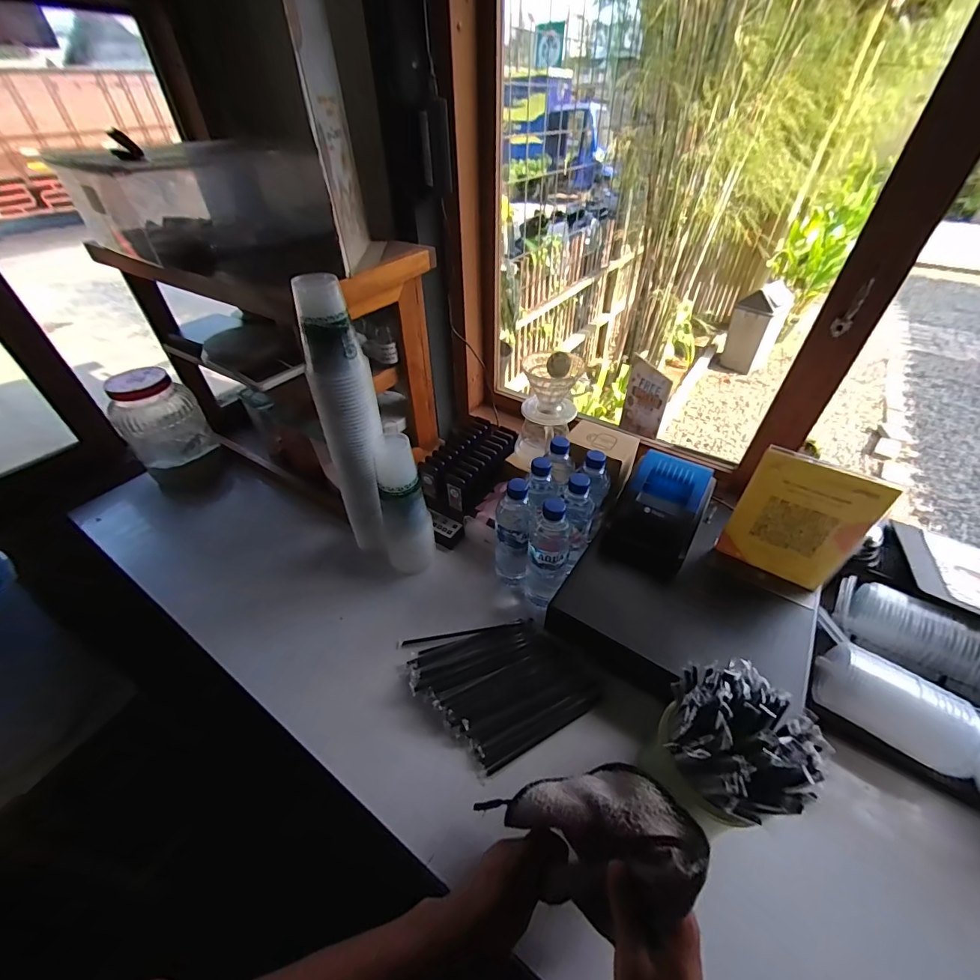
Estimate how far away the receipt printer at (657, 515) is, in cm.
69.1
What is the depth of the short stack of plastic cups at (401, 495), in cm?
71.2
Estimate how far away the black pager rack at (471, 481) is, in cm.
87.9
